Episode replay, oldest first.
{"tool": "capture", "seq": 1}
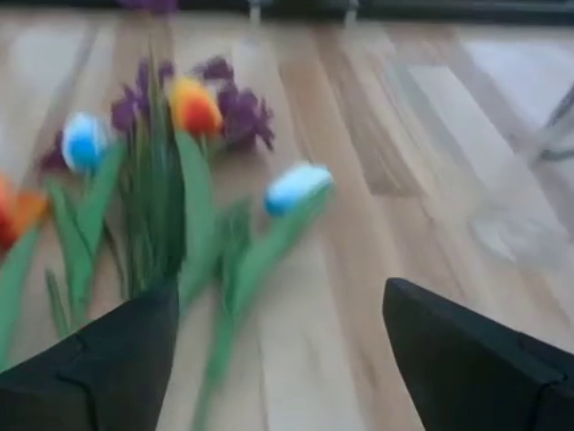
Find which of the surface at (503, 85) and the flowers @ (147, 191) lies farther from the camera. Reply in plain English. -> As for the surface at (503, 85) and the flowers @ (147, 191), the farther away is the surface at (503, 85).
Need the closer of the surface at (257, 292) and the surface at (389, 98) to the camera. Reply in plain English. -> Of the surface at (257, 292) and the surface at (389, 98), the one in front from the camera's view is the surface at (257, 292).
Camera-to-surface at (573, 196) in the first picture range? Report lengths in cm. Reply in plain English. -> Judging by eye, the surface at (573, 196) in the first picture is 33.3 centimeters from the camera.
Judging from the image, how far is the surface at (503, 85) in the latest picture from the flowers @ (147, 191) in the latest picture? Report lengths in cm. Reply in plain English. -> The straight-line distance between the surface at (503, 85) in the latest picture and the flowers @ (147, 191) in the latest picture is 36.5 centimeters.
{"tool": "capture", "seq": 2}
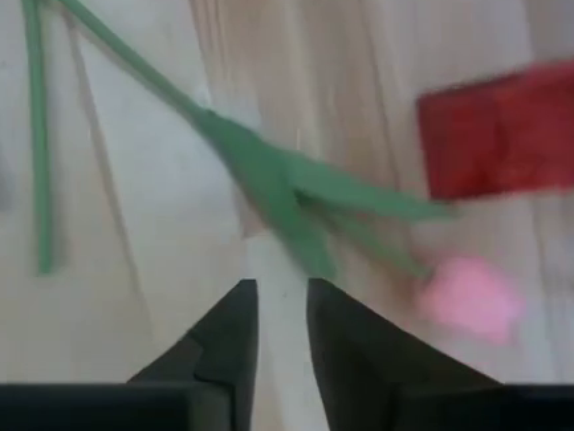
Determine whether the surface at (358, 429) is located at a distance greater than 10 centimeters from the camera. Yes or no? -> no
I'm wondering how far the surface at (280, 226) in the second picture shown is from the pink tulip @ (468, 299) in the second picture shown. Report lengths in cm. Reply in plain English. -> Between the pink tulip @ (468, 299) in the second picture shown and the surface at (280, 226) in the second picture shown, the distance is 8.9 centimeters.
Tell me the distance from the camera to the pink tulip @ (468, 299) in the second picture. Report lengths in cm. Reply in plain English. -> The distance from the camera to the pink tulip @ (468, 299) in the second picture is 19.4 centimeters.
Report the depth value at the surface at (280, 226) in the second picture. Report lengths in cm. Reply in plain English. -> Looking through the camera, the surface at (280, 226) in the second picture is about 17.6 centimeters away.
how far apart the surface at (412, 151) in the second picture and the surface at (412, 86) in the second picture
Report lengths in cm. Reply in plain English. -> The 3D distance between the surface at (412, 151) in the second picture and the surface at (412, 86) in the second picture comes to 3.0 centimeters.
